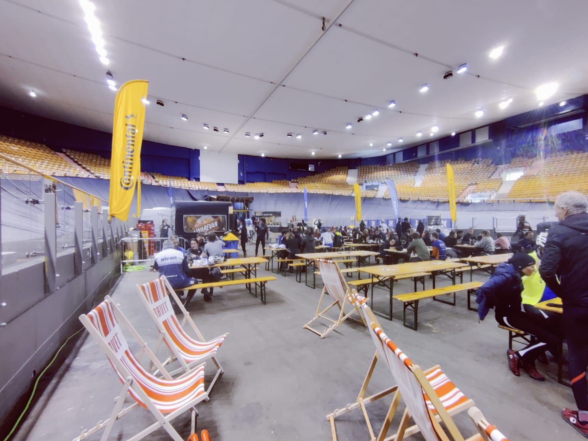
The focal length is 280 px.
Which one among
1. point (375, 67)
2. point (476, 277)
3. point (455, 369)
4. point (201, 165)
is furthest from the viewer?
point (201, 165)

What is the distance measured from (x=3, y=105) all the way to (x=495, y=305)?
18.6 m

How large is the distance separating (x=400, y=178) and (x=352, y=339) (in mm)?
19074

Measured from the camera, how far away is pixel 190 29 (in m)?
6.68

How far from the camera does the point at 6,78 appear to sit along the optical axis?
31.8ft

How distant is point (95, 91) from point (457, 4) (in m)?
11.5

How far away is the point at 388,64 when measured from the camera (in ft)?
26.9

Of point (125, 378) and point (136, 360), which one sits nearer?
point (125, 378)

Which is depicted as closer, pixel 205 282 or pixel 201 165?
pixel 205 282

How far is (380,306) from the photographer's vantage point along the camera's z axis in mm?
4788

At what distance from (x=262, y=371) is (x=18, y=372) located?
6.62 feet

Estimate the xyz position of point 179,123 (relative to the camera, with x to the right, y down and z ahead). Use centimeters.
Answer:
(-551, -467, 1366)

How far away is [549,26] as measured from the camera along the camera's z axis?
642 centimetres

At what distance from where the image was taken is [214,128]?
47.1 feet

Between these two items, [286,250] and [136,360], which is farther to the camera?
[286,250]

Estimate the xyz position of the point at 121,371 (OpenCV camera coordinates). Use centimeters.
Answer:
(-97, 85, 156)

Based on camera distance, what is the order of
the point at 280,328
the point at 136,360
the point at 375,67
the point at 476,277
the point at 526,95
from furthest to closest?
the point at 526,95 → the point at 375,67 → the point at 476,277 → the point at 280,328 → the point at 136,360

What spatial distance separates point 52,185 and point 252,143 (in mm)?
15125

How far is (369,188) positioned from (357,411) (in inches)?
797

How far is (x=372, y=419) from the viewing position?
6.65 feet

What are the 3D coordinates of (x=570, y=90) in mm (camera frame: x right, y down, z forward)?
(11001, -5158, 10753)

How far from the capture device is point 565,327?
6.47 ft

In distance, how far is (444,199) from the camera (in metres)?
14.2
